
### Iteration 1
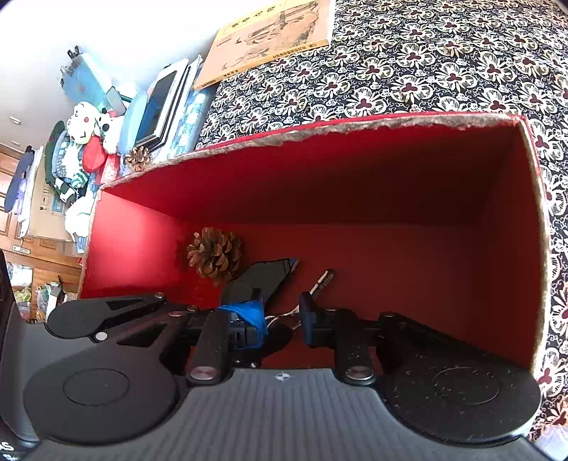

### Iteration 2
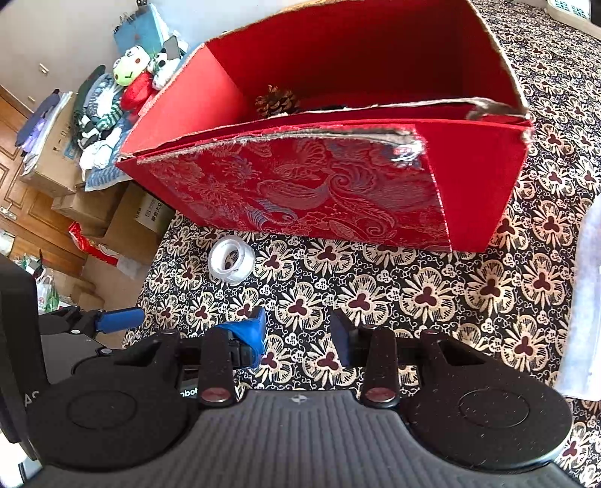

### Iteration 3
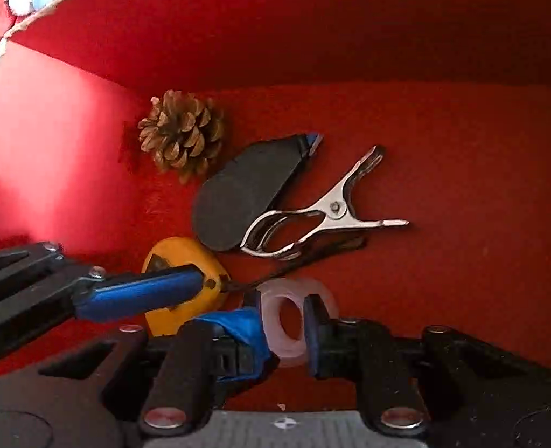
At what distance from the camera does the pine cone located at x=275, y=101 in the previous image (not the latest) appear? about 11.1 in
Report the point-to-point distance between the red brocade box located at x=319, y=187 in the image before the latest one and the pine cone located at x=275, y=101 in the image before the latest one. about 7.2 in
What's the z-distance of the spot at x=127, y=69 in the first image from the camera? about 20.5 in
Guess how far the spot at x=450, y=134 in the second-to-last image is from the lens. about 3.6 in
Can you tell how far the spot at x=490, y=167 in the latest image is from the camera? about 6.1 in
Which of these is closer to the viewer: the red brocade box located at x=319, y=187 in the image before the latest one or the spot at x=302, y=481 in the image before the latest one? the spot at x=302, y=481 in the image before the latest one
